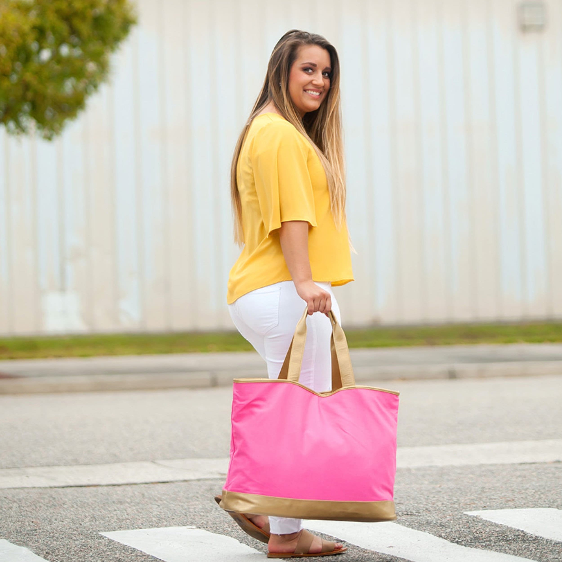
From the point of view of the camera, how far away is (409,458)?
1081 centimetres

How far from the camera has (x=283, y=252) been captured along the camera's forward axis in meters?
6.17

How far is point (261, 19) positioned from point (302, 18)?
2.83 ft

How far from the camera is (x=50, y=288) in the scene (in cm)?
3552

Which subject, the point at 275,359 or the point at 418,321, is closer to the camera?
the point at 275,359

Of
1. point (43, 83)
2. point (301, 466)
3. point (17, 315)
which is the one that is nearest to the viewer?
point (301, 466)

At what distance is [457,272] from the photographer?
36737mm

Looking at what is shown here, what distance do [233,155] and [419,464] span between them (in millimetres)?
4159

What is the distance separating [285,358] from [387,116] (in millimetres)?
30833

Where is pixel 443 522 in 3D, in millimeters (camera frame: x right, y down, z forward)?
(699, 1036, 7579)

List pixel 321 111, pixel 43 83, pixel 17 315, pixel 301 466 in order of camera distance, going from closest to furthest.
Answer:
pixel 301 466 → pixel 321 111 → pixel 43 83 → pixel 17 315

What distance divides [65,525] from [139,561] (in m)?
1.34

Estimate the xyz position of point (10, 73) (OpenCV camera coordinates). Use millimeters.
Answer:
(-3411, -2616, 22265)

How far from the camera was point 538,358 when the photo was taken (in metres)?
22.5

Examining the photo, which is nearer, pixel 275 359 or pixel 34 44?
pixel 275 359

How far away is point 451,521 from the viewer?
757 cm

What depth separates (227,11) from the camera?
1430 inches

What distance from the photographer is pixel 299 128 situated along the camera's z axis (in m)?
6.41

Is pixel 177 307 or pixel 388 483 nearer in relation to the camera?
pixel 388 483

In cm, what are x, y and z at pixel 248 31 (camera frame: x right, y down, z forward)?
(-67, -515, 3634)

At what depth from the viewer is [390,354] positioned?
24.5 metres

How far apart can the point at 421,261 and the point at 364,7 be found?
17.8ft

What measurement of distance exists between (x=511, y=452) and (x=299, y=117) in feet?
16.4
